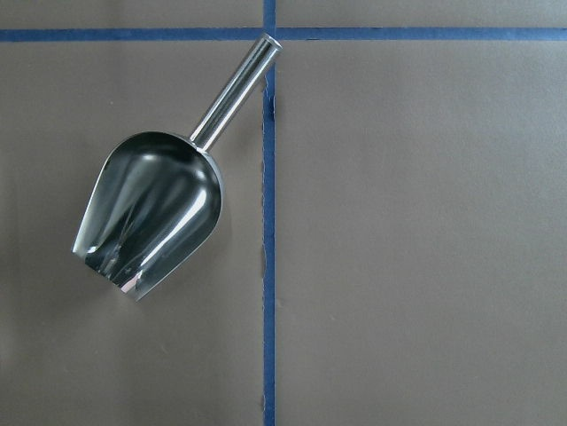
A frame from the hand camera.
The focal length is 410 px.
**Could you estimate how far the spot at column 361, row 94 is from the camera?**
14 inches

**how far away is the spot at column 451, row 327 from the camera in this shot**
14 inches

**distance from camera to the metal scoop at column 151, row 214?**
13 inches

